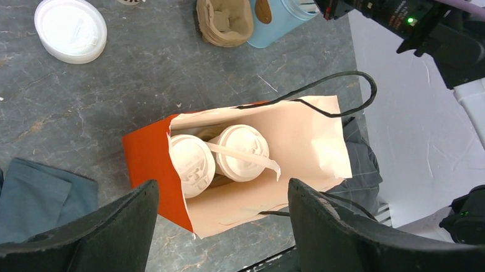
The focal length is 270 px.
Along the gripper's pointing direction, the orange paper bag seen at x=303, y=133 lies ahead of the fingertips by 176 mm.
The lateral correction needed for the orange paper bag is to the right.
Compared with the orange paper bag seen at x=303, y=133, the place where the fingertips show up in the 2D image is lower.
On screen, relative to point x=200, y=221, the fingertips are higher.
